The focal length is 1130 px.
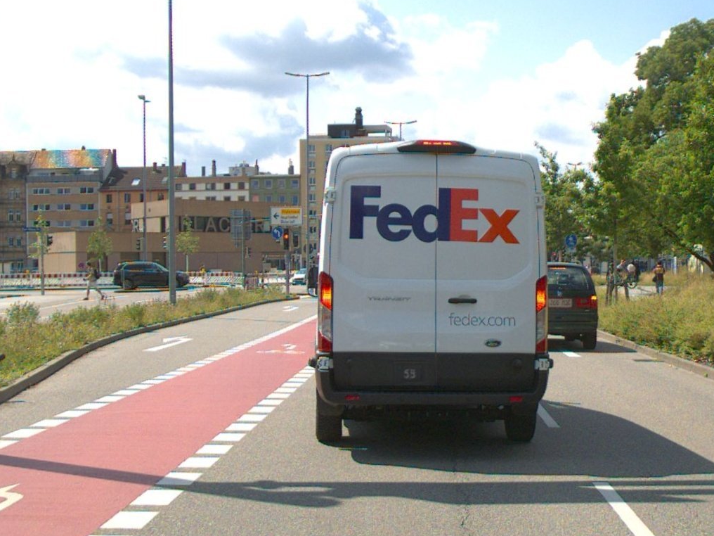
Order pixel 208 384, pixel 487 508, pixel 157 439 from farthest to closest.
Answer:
pixel 208 384
pixel 157 439
pixel 487 508

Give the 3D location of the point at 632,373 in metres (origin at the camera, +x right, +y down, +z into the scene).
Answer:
(4.24, 1.55, 17.17)

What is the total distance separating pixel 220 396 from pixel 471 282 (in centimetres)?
561

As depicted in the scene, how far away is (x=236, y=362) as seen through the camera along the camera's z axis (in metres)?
19.1

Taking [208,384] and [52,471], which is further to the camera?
[208,384]

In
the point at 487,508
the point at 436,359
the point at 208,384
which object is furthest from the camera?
the point at 208,384

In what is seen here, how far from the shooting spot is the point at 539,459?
9.20 meters

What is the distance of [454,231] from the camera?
921cm

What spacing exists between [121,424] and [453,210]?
13.9 feet

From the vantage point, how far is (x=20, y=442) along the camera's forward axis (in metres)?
10.2

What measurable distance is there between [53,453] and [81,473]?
40.9 inches

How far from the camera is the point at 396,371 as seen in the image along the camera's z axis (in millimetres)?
9219

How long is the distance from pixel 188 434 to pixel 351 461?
7.29 feet

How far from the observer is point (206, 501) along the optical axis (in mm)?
7657

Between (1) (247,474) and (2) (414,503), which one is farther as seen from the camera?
(1) (247,474)

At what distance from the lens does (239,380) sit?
15911mm

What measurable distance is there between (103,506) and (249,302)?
122 feet

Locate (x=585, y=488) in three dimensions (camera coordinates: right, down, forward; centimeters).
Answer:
(162, 150, 796)

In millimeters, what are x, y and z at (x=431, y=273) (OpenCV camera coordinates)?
(607, 48, 9180)

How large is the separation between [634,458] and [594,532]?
2.85 metres

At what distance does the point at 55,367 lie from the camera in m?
16.8

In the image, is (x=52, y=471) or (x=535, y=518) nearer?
(x=535, y=518)

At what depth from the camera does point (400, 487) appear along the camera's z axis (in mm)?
8220
